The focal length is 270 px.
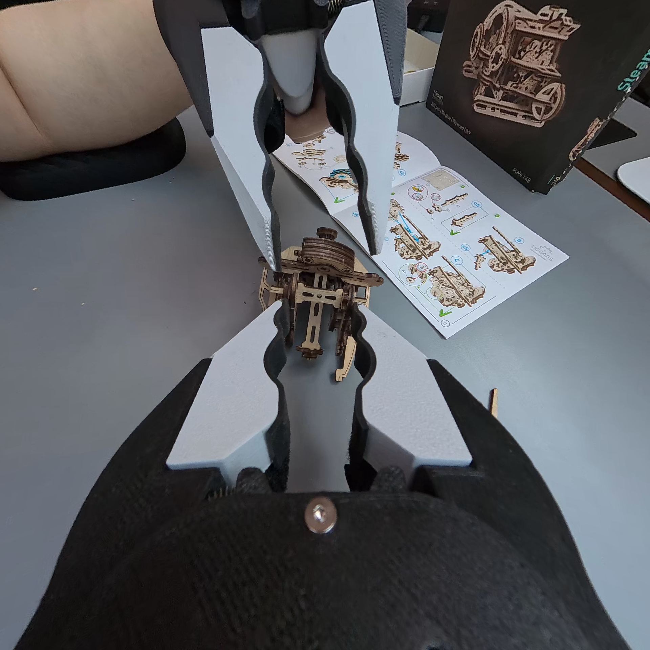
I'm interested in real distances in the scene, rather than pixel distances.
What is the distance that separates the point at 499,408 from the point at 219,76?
0.231 metres

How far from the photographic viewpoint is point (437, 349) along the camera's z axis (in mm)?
193

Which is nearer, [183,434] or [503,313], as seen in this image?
[183,434]

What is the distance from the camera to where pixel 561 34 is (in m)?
0.206

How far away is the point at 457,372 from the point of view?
0.609ft

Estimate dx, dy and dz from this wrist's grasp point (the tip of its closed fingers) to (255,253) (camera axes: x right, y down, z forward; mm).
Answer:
(-59, -49, 84)

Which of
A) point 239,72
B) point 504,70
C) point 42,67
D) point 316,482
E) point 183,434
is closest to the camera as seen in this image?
point 183,434

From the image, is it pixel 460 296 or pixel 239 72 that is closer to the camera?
pixel 239 72

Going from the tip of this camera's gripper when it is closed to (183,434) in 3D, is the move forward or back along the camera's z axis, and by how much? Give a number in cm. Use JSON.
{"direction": "back", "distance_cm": 8.5}

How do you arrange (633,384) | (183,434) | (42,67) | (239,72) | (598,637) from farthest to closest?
(42,67) > (633,384) > (239,72) > (183,434) > (598,637)

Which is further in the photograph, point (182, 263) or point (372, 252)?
point (182, 263)

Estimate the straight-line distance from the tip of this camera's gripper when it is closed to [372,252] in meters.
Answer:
0.038

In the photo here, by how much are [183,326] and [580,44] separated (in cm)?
35.8

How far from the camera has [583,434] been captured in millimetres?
166

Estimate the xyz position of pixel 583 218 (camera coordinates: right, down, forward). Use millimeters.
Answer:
(239, -98, 253)

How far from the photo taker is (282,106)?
0.538 feet

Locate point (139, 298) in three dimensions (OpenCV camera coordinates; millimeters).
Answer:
(-147, -21, 216)

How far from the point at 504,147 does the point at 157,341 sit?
36.9 centimetres

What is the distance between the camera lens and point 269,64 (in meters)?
0.141

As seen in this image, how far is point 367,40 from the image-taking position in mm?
116

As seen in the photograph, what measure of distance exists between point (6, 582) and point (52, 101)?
0.335 m

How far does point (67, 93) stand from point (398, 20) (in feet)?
0.900

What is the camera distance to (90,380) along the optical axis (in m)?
0.185

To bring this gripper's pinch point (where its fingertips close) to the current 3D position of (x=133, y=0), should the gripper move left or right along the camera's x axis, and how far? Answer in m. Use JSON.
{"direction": "left", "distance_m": 0.140}

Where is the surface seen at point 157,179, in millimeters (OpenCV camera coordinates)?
(-176, -153, 287)

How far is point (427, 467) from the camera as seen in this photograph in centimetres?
6.2

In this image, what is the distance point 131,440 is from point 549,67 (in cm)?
36.4
